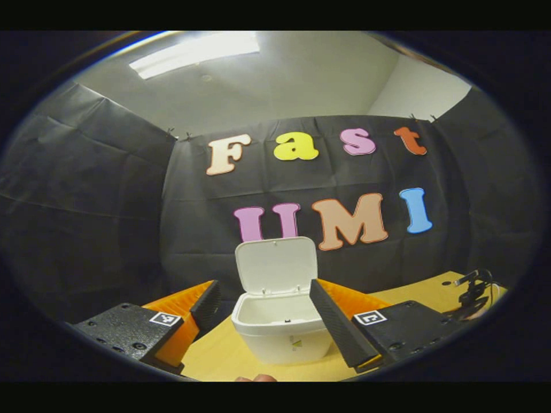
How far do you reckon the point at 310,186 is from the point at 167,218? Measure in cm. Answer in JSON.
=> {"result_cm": 78.4}
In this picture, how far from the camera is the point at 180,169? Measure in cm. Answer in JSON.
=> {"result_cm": 94.6}
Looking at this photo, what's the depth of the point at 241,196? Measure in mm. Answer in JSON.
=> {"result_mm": 870}
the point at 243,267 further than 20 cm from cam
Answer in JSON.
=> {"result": true}
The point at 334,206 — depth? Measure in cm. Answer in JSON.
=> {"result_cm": 79.9}
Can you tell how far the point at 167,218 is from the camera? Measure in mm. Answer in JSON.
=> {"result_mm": 873}
